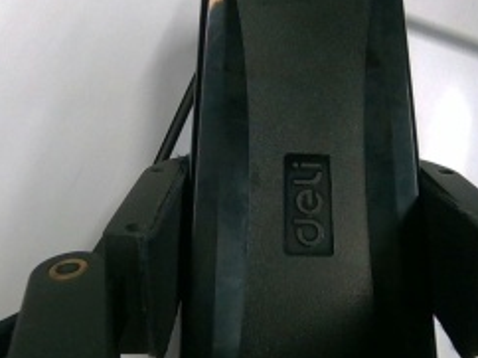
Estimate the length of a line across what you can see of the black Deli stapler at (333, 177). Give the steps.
Physical size ~ 4.4 cm
Edges: (192, 177), (417, 177)
Size in pixels = 417 - 192 = 225 px
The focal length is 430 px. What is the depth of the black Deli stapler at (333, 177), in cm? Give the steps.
Distance from the camera = focal length * physical size / size in pixels = 430 * 4.4 / 225 = 8.4 cm
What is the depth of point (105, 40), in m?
0.138
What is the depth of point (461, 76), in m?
0.137
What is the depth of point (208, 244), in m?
0.079
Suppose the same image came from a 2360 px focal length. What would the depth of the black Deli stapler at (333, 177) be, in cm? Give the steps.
Distance from the camera = focal length * physical size / size in pixels = 2360 * 4.4 / 225 = 46.2 cm
